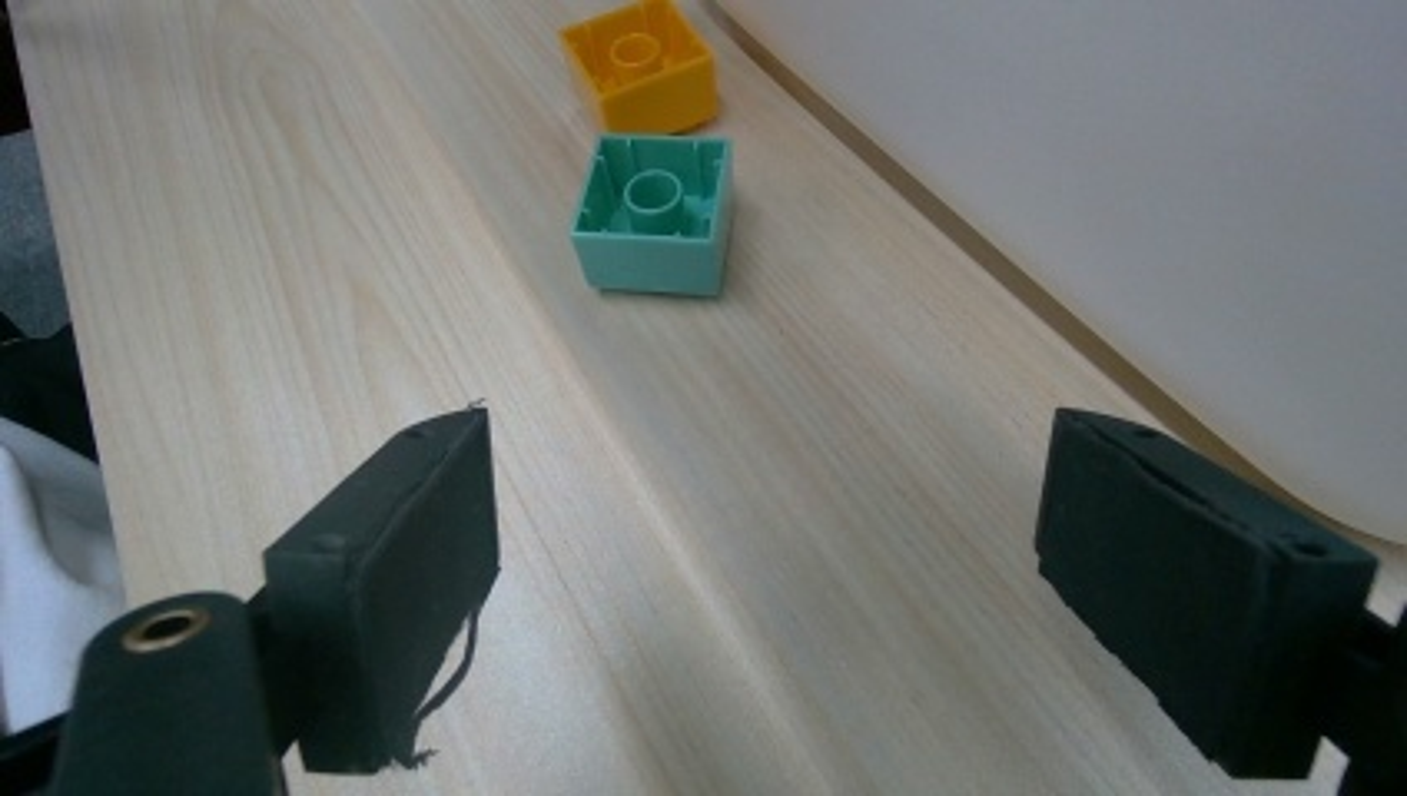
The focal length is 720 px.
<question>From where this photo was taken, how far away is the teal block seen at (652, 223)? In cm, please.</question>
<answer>16.1 centimetres</answer>
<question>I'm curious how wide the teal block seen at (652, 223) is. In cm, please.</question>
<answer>3.3 centimetres</answer>
